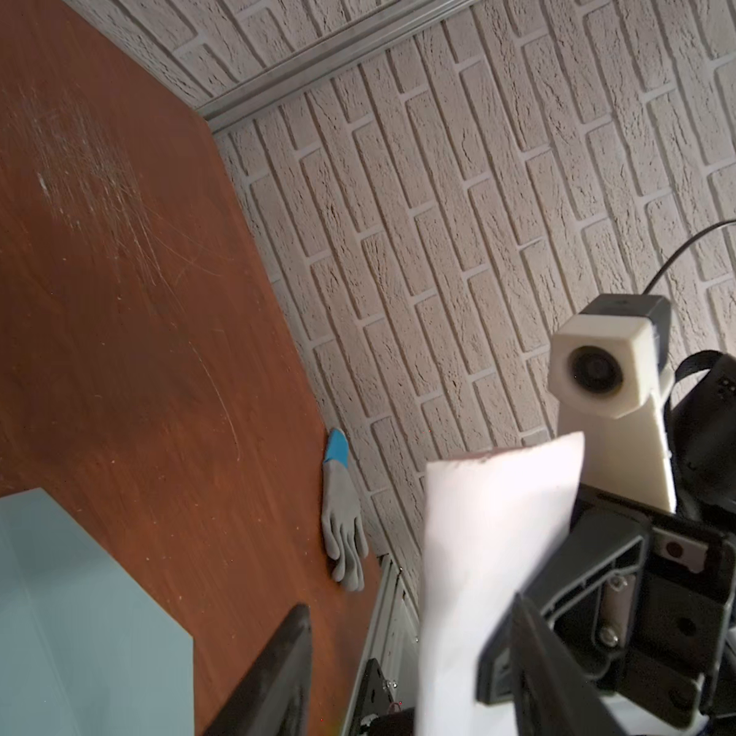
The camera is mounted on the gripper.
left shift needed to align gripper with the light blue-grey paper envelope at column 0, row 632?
yes
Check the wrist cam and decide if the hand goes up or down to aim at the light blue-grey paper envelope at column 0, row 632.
down
